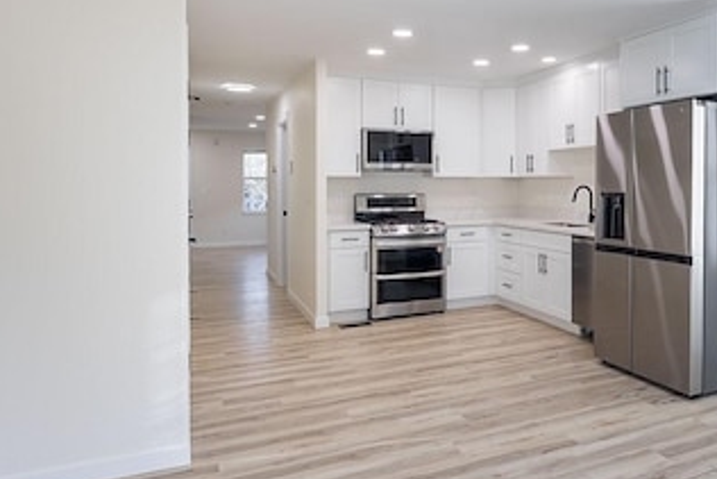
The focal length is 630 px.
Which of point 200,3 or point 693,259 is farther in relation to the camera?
point 200,3

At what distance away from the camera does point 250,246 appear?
14.1 metres

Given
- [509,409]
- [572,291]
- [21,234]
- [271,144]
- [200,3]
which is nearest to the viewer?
[21,234]

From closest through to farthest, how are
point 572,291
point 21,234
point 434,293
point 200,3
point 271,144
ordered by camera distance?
1. point 21,234
2. point 200,3
3. point 572,291
4. point 434,293
5. point 271,144

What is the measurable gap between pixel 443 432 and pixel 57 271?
193cm

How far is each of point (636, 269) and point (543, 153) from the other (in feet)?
8.10

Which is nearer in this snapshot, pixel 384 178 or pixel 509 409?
pixel 509 409

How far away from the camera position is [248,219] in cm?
1434

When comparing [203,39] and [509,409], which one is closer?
[509,409]

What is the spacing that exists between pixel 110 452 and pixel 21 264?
90 centimetres

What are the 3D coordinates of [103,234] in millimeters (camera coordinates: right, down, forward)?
(-1062, -11, 3093)

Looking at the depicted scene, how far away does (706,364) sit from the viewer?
11.5 ft

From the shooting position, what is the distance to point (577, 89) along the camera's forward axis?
556cm

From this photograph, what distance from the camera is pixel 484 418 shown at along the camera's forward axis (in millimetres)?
3468

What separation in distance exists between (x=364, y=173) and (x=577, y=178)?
84.8 inches

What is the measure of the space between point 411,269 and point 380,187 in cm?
111

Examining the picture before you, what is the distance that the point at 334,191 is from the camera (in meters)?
6.93

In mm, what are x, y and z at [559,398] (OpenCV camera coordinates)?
(1247, 986, 3704)

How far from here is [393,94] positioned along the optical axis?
6.57 meters

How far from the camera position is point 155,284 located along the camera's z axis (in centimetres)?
316

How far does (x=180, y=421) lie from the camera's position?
3.19m

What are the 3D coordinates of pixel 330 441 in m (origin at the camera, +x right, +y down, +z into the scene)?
(-0.12, 1.05, 3.34)

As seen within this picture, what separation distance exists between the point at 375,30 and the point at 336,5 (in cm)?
64
